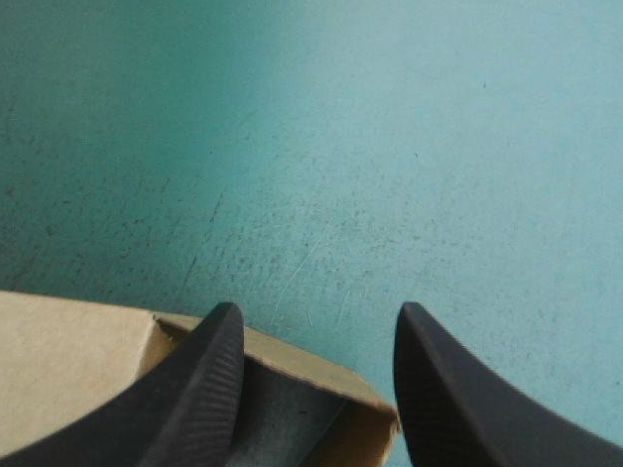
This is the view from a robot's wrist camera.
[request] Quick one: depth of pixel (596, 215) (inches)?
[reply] about 15.4in
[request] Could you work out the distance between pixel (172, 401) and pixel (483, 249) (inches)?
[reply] about 13.6in
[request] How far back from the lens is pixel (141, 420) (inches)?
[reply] about 2.9in
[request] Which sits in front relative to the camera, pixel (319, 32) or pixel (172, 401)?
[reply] pixel (172, 401)
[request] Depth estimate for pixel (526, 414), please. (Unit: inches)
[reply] about 2.9in
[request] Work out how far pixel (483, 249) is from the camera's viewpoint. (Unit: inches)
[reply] about 15.2in
